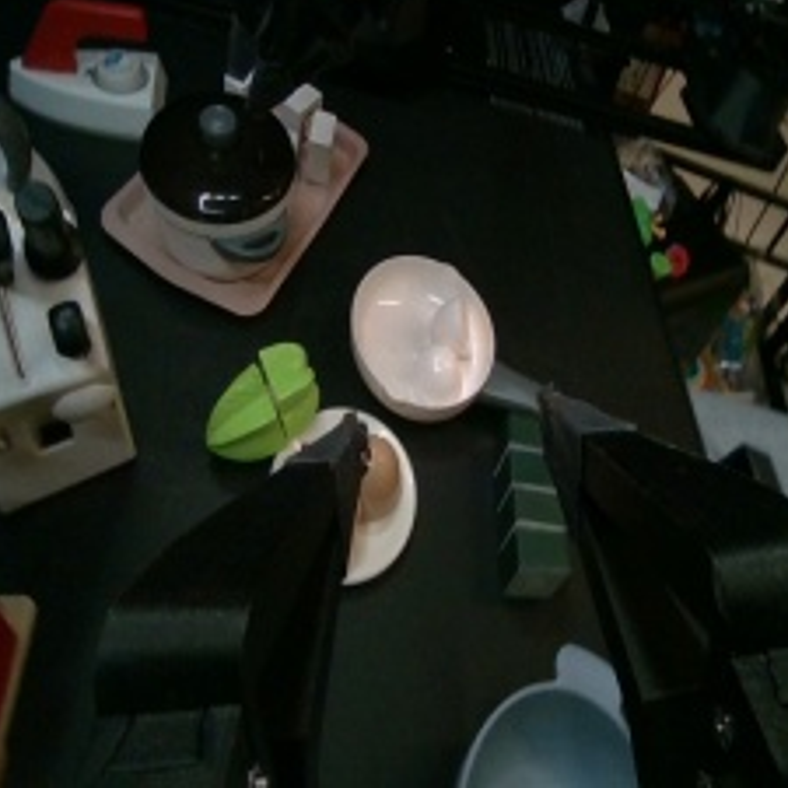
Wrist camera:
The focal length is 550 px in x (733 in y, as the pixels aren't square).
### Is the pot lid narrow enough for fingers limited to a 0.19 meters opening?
yep

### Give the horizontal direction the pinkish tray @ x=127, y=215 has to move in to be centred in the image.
right

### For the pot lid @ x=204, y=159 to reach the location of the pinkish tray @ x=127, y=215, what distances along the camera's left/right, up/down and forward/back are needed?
left 0.079 meters, down 0.021 meters, forward 0.044 meters

